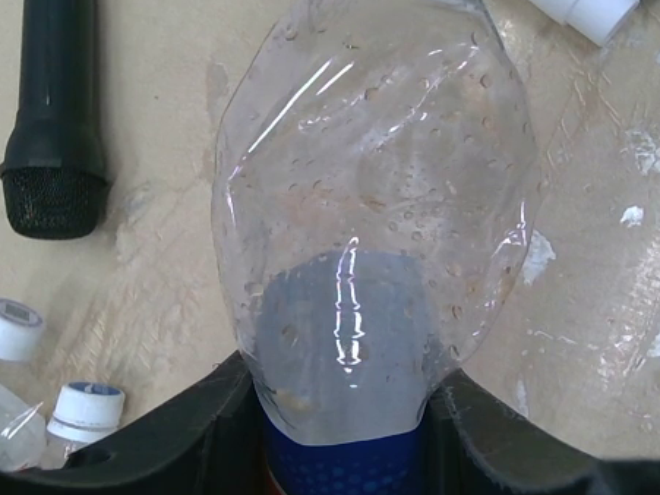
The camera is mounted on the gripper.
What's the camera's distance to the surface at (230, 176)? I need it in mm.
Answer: 85 millimeters.
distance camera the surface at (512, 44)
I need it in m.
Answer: 0.273 meters.
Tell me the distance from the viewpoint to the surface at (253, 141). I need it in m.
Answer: 0.084 meters.
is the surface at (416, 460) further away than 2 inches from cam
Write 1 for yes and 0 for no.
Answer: 1
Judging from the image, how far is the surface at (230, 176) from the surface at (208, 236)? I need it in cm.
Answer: 22.7 centimeters.
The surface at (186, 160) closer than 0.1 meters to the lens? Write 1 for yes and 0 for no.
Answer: 0
